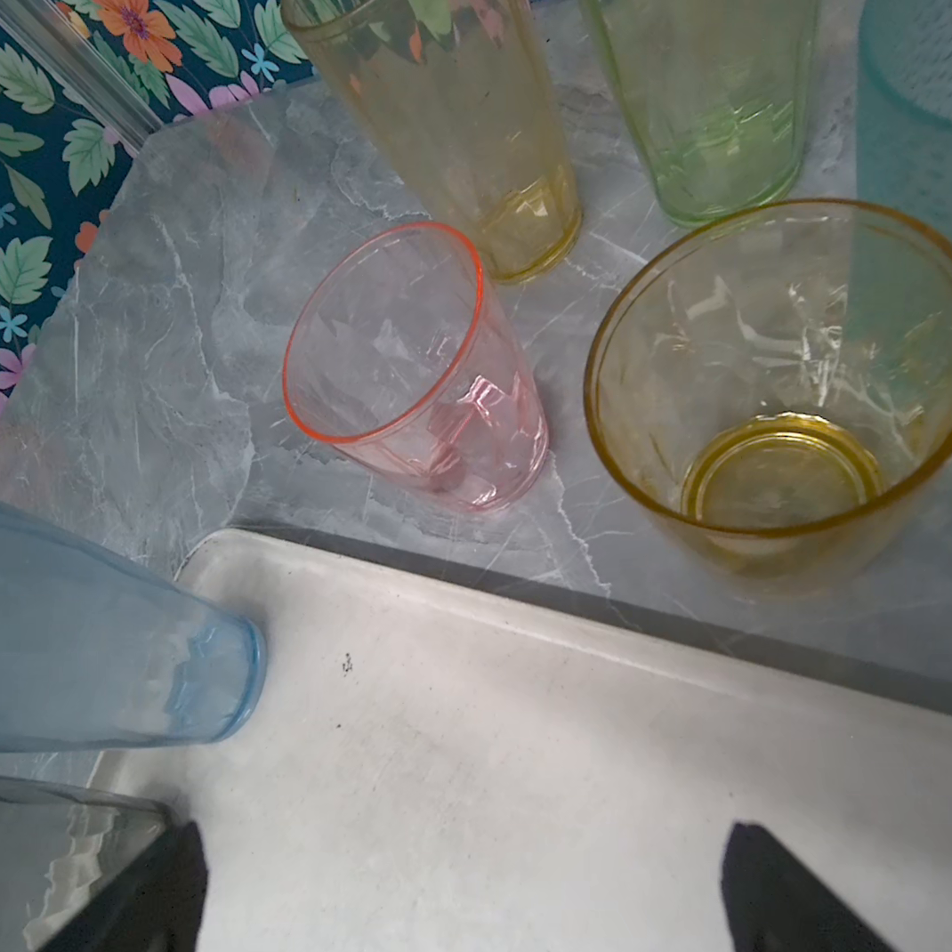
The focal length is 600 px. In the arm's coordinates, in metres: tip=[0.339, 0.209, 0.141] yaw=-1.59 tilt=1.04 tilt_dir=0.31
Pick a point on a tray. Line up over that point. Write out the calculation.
Tray: pixel (487, 778)
Where the gripper would land: (640, 853)
Gap right in the picture ~ -0.052 m
Gap up in the picture ~ 0.023 m
Picture right, in the arm's axes = (cos(yaw), sin(yaw)) = (cos(-1.59), sin(-1.59)) = (-0.019, -1.000)
Picture up, in the arm's axes = (-sin(yaw), cos(yaw)) = (1.000, -0.019)
Move = gap right * picture right + gap up * picture up = -0.052 * (-0.019, -1.000) + 0.023 * (1.000, -0.019) = (0.024, 0.052) m
Target = tip + move = (0.339, 0.209) + (0.024, 0.052) = (0.363, 0.261) m
Distance to move = sqrt(0.024**2 + 0.052**2) = 0.057 m
Lined up already (within 0.02 m)? 0.057 >= 0.02, so no
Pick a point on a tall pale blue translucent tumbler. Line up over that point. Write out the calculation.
Tall pale blue translucent tumbler: pixel (0, 637)
Where the gripper would land: (640, 853)
Gap right in the picture ~ -0.164 m
Gap up in the picture ~ 0.058 m
Picture right, in the arm's axes = (cos(yaw), sin(yaw)) = (cos(-1.59), sin(-1.59)) = (-0.019, -1.000)
Picture up, in the arm's axes = (-sin(yaw), cos(yaw)) = (1.000, -0.019)
Move = gap right * picture right + gap up * picture up = -0.164 * (-0.019, -1.000) + 0.058 * (1.000, -0.019) = (0.061, 0.163) m
Target = tip + move = (0.339, 0.209) + (0.061, 0.163) = (0.400, 0.372) m
Distance to move = sqrt(0.061**2 + 0.163**2) = 0.174 m
Lined up already (within 0.02 m)? 0.174 >= 0.02, so no
